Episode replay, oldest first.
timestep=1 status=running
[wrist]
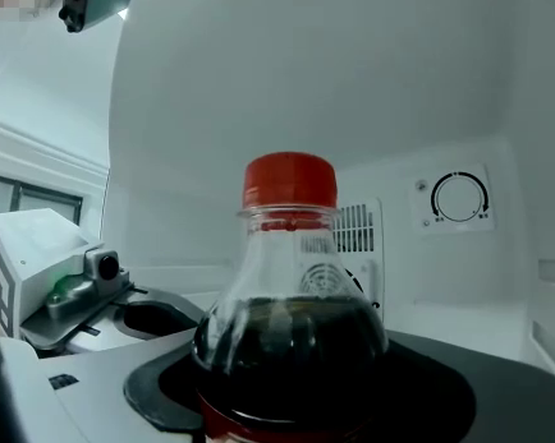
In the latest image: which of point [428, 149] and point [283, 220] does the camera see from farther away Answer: point [428, 149]
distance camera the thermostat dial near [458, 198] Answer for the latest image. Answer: approximately 0.113m
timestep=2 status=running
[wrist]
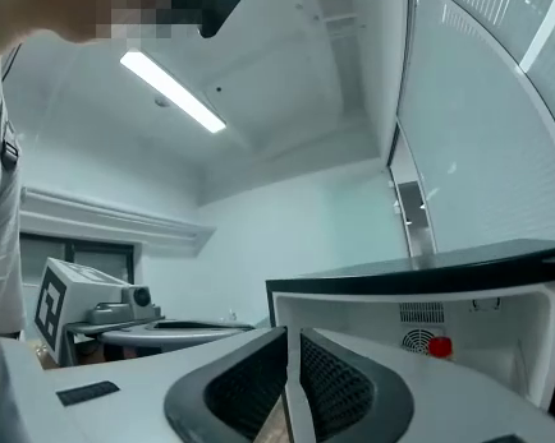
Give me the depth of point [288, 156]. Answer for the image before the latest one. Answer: approximately 0.091m
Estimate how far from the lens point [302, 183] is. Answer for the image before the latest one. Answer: approximately 0.089m
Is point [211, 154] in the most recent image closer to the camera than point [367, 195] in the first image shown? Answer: no
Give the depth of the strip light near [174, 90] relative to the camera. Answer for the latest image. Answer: approximately 1.361m
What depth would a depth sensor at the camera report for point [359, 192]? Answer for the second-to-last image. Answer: approximately 0.180m
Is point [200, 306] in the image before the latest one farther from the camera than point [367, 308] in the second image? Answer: no
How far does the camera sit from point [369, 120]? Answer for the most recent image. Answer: approximately 2.494m
